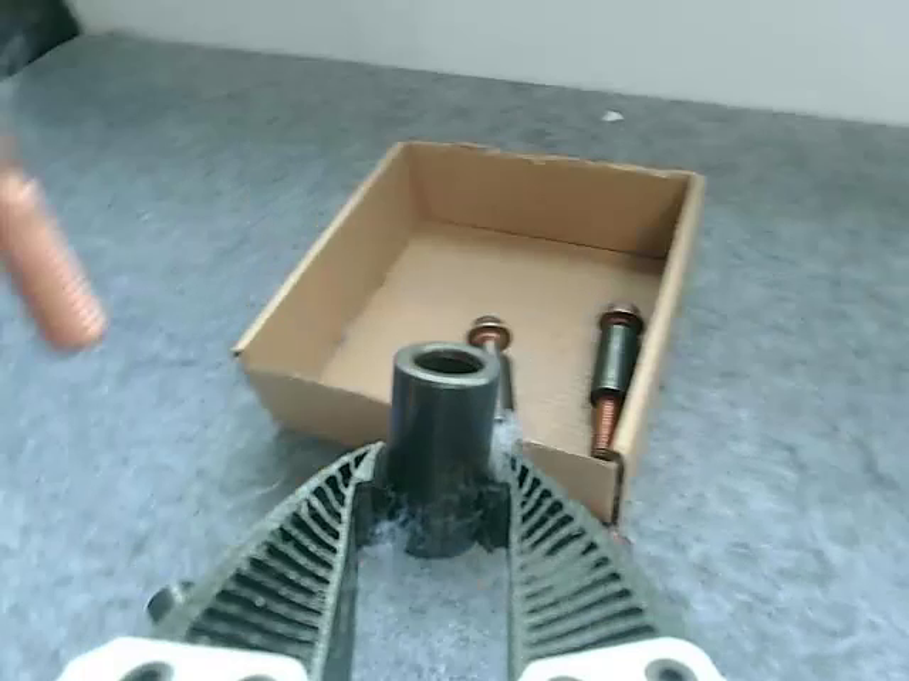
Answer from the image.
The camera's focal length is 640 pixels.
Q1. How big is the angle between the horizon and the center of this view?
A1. about 48°

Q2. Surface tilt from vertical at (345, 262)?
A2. about 1°

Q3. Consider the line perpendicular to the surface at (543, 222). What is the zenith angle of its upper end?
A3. about 87°

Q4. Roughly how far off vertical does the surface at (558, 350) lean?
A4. about 89°

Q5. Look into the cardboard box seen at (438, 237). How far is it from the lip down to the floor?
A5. about 5.0 cm

